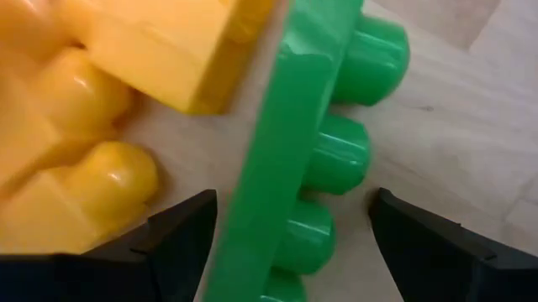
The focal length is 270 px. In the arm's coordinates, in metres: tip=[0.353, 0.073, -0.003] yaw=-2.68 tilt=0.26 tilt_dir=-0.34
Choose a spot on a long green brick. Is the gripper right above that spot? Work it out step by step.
Long green brick: at (307, 168)
Spot straight below the gripper: (296, 198)
Error right in the image ≈ 0.005 m
Error up in the image ≈ 0.017 m
Image right, in the arm's axes = (cos(yaw), sin(yaw)) = (cos(-2.68), sin(-2.68)) = (-0.895, -0.445)
Image up, in the arm's axes = (-sin(yaw), cos(yaw)) = (0.445, -0.895)
Move = error right × image right + error up × image up = 0.005 × (-0.895, -0.445) + 0.017 × (0.445, -0.895) = (0.003, -0.017) m
Goal = tip + move = (0.353, 0.073) + (0.003, -0.017) = (0.356, 0.056) m
Distance to move = √(0.003² + (-0.017)²) = 0.017 m
Lined up (within 0.02 m)? 0.017 < 0.02, so yes
